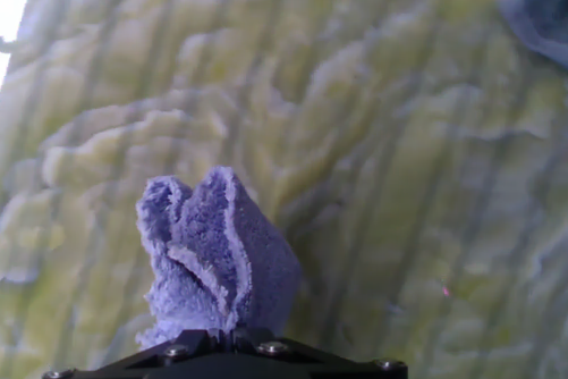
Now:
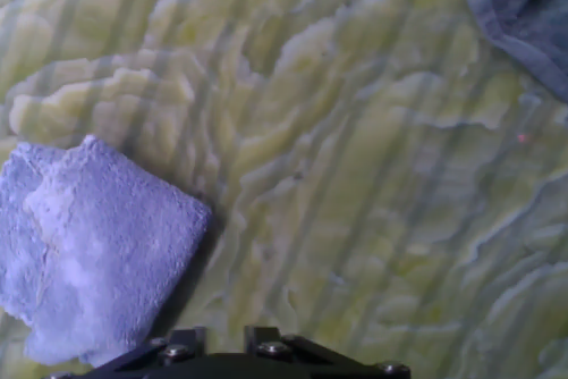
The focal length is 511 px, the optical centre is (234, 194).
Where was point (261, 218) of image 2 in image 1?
[307, 250]
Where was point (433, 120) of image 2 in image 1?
[477, 132]
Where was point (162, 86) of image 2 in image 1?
[194, 125]
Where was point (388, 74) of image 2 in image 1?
[424, 90]
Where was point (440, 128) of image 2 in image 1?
[486, 140]
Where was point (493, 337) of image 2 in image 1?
out of view
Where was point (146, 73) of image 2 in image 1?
[178, 113]
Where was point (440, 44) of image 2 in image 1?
[474, 55]
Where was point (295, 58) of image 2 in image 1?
[326, 83]
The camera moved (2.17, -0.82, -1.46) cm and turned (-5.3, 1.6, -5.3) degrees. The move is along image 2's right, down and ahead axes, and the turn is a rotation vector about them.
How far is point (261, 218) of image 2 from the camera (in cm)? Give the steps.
In image 1: (307, 250)
Lens distortion: small
Without the rotation = (307, 250) rotated by (5.3, -1.6, 5.3) degrees = (289, 208)
Disparity in x = 289 - 261 = 28 px
Pixels from centre = 289 - 234 = 55 px
Depth = (focal length · move right - pixels from centre · move ahead) / disparity = (511 · 2.17 - 55 · (-1.46)) / 28 = (1108.87 - (-80.3)) / 28 = 1189.17 / 28 = 42.5 cm
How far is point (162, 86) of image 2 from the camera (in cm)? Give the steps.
In image 1: (194, 125)
Lens distortion: small
Without the rotation = (194, 125) rotated by (5.3, -1.6, 5.3) degrees = (188, 72)
Disparity in x = 188 - 162 = 26 px
Pixels from centre = 188 - 234 = -46 px
Depth = (focal length · move right - pixels from centre · move ahead) / disparity = (511 · 2.17 - (-46) · (-1.46)) / 26 = (1108.87 - 67.16) / 26 = 1041.71 / 26 = 40.1 cm
